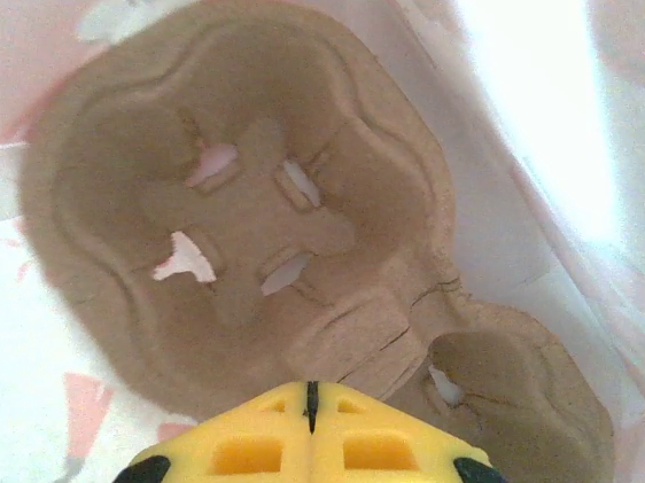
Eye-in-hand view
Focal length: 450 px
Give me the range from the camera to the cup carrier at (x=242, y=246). Around 6.5 inches
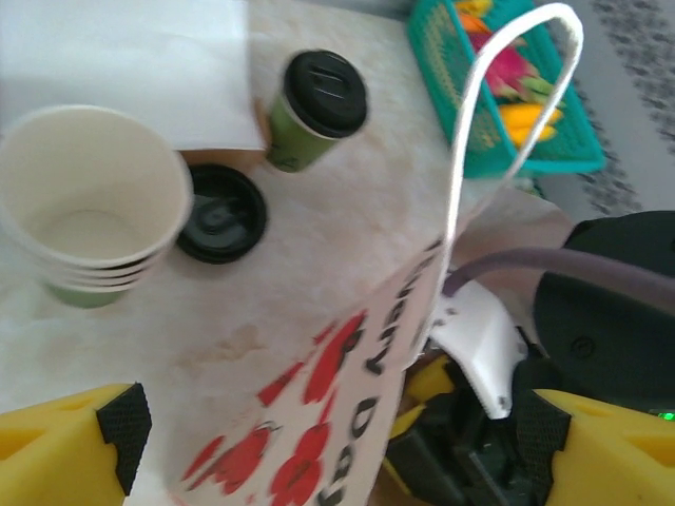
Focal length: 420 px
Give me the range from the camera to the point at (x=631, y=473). Around 2.4 inches
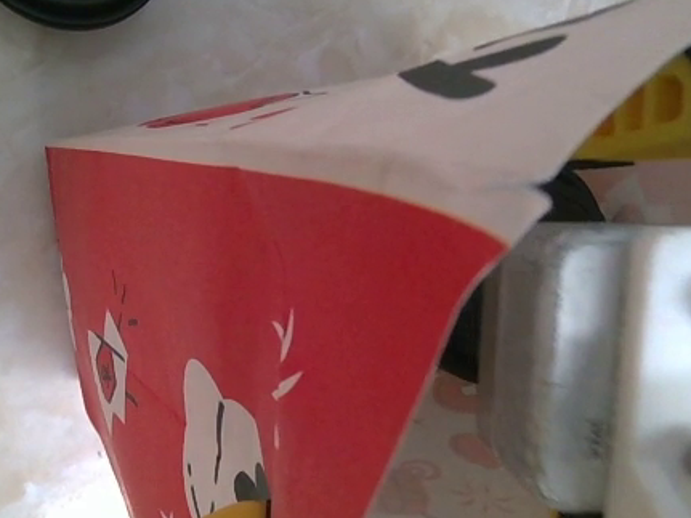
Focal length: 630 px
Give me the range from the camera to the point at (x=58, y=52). Around 10.5 inches
